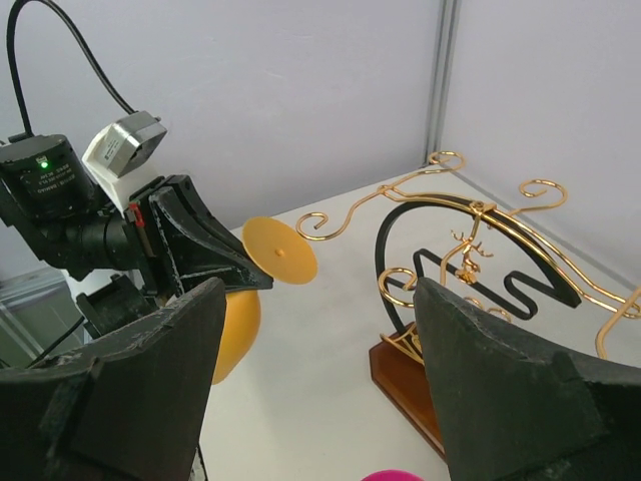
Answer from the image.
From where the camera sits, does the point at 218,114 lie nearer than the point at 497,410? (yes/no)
no
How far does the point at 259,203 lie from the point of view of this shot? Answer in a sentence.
The range from the camera to the point at 259,203 is 0.911 metres.
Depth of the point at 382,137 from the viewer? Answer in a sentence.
The estimated depth of the point at 382,137 from the camera is 0.961 metres.
